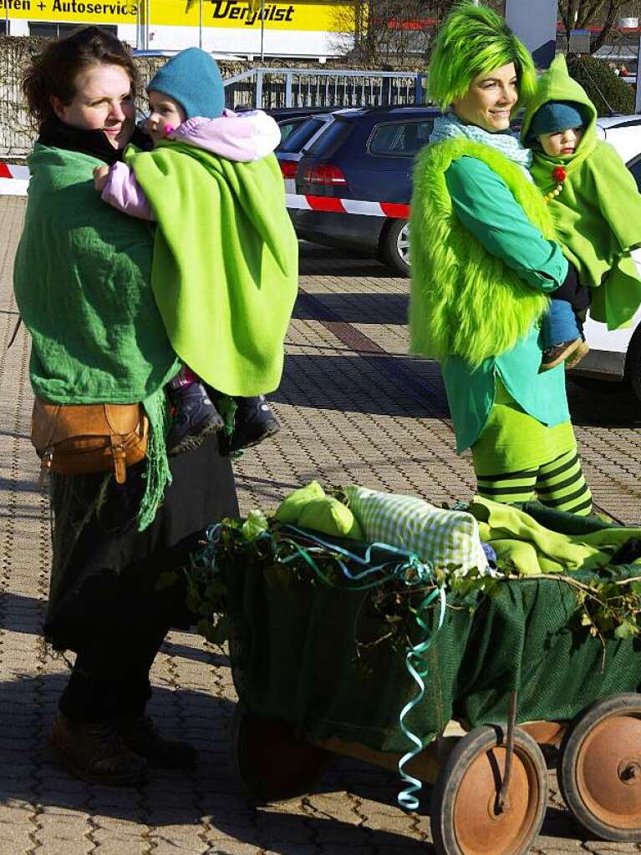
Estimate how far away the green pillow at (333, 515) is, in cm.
602.3
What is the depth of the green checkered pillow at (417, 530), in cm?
583.3
